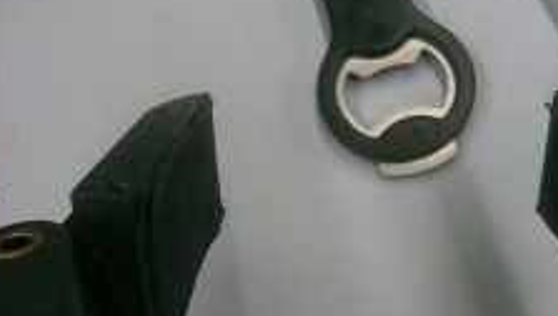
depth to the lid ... lid not found
